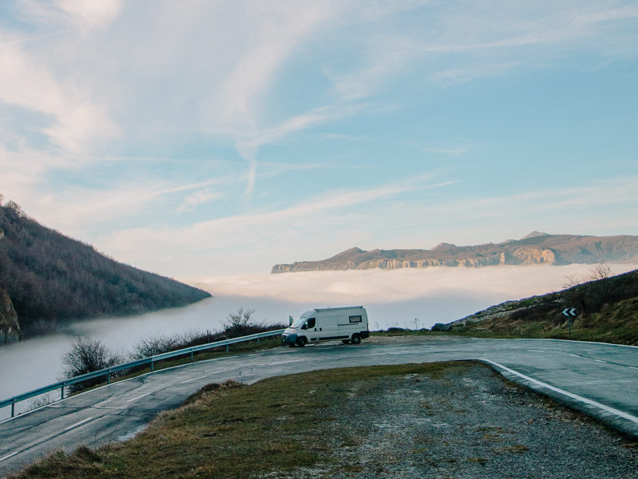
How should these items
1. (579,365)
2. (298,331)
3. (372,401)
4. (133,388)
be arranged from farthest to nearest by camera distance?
(298,331)
(133,388)
(579,365)
(372,401)

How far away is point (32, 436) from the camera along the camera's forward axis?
17.3m

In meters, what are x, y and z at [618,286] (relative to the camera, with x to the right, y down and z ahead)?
(28.55, 4.55, 46.31)

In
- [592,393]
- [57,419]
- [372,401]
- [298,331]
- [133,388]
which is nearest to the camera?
[592,393]

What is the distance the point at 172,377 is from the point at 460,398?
61.8ft

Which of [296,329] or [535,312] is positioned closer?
[296,329]

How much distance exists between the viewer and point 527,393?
39.7 feet

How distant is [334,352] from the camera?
3257 centimetres

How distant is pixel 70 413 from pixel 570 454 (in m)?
20.1

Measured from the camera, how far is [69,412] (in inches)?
814

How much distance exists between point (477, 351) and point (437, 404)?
1549cm

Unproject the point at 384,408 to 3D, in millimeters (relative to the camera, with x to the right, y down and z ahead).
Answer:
(1657, 4295, 12272)

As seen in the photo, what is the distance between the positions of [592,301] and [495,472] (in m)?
44.5

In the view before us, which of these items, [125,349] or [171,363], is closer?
[171,363]

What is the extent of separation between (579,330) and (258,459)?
37130 millimetres

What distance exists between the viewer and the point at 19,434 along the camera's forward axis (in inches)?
707

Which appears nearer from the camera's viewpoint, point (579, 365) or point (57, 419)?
point (579, 365)

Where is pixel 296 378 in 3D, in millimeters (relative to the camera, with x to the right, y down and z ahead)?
(-984, 6108, 21206)

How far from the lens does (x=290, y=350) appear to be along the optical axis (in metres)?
34.8

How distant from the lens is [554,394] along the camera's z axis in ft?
36.4

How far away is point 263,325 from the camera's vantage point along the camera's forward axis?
1911 inches

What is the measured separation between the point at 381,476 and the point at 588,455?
9.74 feet

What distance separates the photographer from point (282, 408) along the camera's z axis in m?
13.5
